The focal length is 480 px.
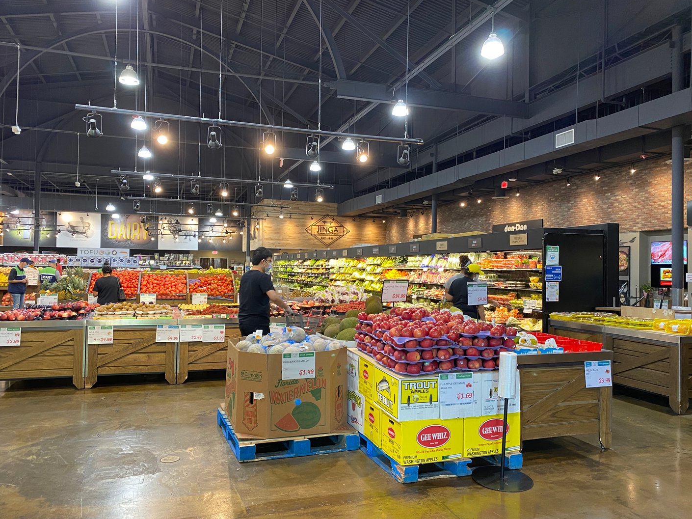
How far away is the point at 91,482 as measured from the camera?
3.25 metres

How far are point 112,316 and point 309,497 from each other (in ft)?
13.8

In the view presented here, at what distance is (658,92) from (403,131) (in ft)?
26.4

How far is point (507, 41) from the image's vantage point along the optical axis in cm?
1077

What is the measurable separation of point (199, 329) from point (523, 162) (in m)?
8.03

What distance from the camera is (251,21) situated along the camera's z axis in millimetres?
12351

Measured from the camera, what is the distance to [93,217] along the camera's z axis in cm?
2370

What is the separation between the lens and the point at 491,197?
15.4 metres

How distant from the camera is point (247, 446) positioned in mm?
3596

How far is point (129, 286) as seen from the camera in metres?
10.5

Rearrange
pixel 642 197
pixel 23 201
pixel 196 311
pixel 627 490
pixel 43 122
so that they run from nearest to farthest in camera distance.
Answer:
pixel 627 490, pixel 196 311, pixel 642 197, pixel 43 122, pixel 23 201

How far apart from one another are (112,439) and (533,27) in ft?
36.5

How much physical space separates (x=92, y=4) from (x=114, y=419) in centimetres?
1168

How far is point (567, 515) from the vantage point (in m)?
2.86

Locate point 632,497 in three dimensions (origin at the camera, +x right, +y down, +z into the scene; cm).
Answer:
(186, 154, 314)

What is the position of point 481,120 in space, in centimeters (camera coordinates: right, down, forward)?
(369, -380, 1322)

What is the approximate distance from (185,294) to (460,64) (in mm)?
8792

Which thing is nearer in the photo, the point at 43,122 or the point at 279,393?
the point at 279,393

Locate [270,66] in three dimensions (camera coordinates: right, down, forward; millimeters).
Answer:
(-2257, -5775, 14515)

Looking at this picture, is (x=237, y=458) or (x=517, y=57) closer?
(x=237, y=458)

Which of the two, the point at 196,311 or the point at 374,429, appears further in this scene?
the point at 196,311

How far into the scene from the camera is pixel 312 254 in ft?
57.6

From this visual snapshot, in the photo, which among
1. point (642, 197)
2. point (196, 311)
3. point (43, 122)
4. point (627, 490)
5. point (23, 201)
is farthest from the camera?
point (23, 201)
